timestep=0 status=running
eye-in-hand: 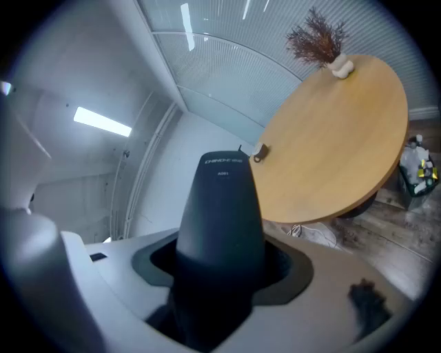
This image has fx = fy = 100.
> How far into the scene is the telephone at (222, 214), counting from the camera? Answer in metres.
Approx. 0.071 m
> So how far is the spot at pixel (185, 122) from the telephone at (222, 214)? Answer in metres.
Approx. 3.358 m
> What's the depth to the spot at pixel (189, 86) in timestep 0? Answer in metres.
Approx. 1.454 m
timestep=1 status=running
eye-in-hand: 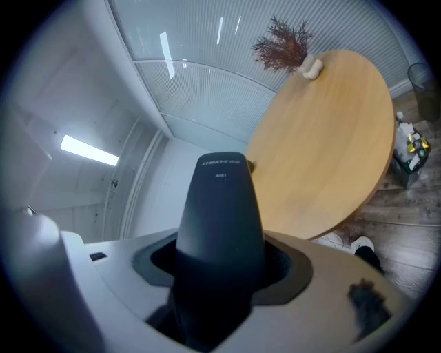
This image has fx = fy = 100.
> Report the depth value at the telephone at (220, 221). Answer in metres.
Approx. 0.073 m
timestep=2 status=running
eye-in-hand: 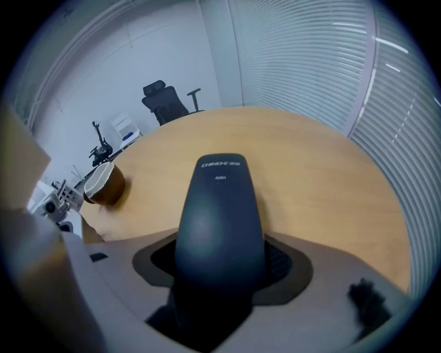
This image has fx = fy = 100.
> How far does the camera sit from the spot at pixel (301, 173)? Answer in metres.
Approx. 0.167 m
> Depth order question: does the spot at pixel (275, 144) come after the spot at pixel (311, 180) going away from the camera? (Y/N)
Y
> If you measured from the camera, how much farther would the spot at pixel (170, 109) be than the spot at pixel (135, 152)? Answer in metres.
Approx. 0.951 m
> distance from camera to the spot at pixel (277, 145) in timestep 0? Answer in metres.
Approx. 0.532 m
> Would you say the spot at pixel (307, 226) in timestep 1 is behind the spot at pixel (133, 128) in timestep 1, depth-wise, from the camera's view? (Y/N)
N
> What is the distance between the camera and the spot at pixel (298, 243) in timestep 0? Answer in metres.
Approx. 0.069 m
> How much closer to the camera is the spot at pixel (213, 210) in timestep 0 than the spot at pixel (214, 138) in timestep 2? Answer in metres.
0.193 m
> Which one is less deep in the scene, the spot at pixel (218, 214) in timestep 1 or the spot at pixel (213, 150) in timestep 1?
The spot at pixel (218, 214) in timestep 1
